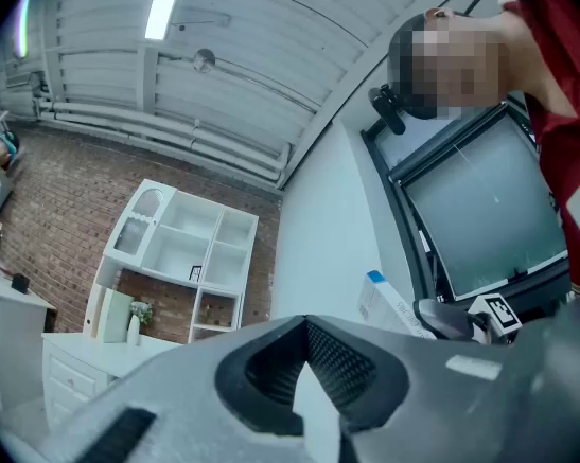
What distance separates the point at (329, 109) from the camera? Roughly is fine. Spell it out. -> One hundred thirty-four centimetres.
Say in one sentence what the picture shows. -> A tilted wrist-camera view shows a room with a white shelving unit, a dark-framed window and a person in red at the upper right.
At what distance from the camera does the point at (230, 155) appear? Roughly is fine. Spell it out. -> One hundred sixty centimetres.
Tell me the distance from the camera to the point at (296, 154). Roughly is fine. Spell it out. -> One hundred seventy-nine centimetres.
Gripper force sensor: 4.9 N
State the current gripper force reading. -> 4.9 N
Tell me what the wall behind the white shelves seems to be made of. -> Brick
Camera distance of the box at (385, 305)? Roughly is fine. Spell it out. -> Seventeen centimetres.
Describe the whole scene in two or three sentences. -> The view looks up at a tilted angle in an indoor space with a pale ceiling crossed by pipes and a lit light fixture. A white hutch with shelves stands against a brick wall on the left, while a person with a blurred face, wearing red, leans in at the upper right near a large dark-framed window. Dark gripper parts fill the bottom of the picture.
